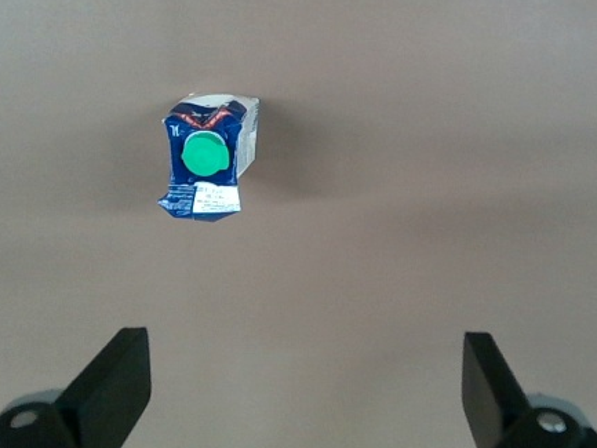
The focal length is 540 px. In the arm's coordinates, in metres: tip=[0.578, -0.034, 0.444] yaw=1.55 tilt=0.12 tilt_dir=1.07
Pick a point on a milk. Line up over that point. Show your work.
Milk: pixel (201, 159)
Where the gripper would land: (289, 137)
Offset right in the image ~ -0.067 m
Offset up in the image ~ 0.014 m (measured parallel to the ground, though from here the point appears below the landing spot)
Image right, in the arm's axes = (cos(yaw), sin(yaw)) = (cos(1.55), sin(1.55)) = (0.021, 1.000)
Image up, in the arm's axes = (-sin(yaw), cos(yaw)) = (-1.000, 0.021)
Move = offset right * image right + offset up * image up = -0.067 * (0.021, 1.000) + 0.014 * (-1.000, 0.021) = (-0.015, -0.067) m
New position = tip + move = (0.578, -0.034) + (-0.015, -0.067) = (0.563, -0.101) m
Distance to move = sqrt((-0.015)**2 + (-0.067)**2) = 0.069 m
Lined up before moving (within 0.02 m)? 0.069 >= 0.02, so no
